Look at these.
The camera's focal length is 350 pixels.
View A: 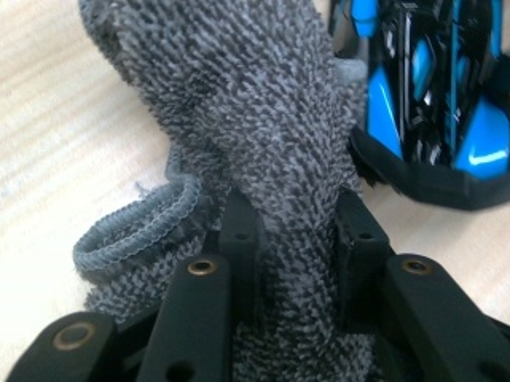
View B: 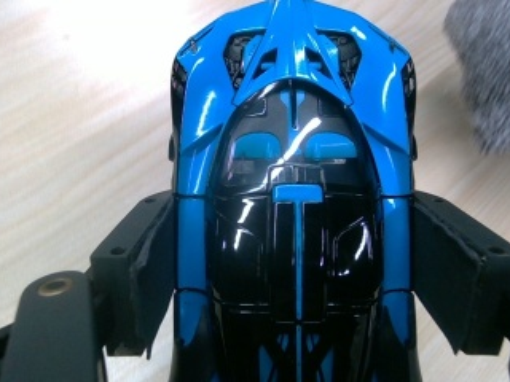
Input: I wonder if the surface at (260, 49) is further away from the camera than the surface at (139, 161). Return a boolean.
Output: false
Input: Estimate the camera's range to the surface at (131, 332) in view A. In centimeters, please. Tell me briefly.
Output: The depth is 6.3 cm.
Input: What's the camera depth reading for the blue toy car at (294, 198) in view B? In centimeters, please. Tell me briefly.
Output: I'd say 7.7 cm.
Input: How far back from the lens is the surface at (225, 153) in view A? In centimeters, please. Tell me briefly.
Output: I'd say 8.8 cm.
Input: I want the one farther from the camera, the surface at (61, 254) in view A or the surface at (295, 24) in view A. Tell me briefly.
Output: Farther: the surface at (61, 254) in view A
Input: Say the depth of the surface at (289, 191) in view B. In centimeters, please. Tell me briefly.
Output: It's roughly 7.8 cm from the lens.
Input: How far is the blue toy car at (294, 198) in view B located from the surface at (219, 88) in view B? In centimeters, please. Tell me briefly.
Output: My estimate is 3.4 cm.
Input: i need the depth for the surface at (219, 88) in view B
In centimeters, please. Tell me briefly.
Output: Close to 8.6 cm.
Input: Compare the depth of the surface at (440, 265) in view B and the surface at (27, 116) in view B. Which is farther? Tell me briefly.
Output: That's the surface at (27, 116) in view B.
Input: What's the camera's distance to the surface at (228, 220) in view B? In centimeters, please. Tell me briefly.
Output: Its depth is about 8.1 cm.
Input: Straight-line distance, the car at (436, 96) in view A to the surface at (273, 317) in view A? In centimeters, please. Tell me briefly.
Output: Just about 8.9 cm.
